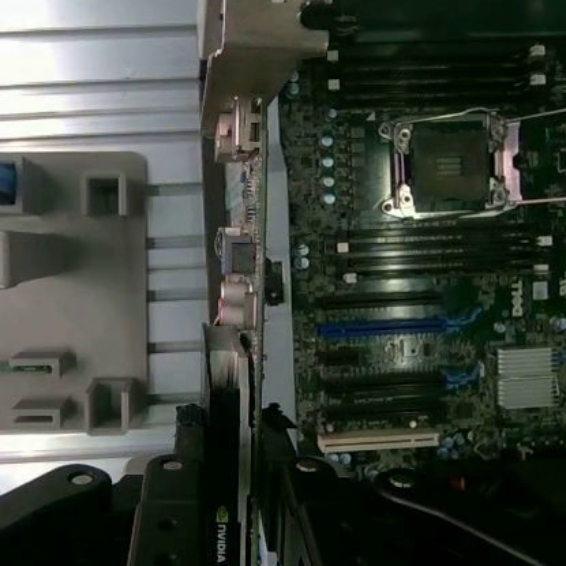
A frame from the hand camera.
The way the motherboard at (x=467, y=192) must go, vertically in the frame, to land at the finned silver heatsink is down.
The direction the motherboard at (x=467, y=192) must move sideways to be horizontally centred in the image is left.
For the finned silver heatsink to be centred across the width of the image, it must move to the left.
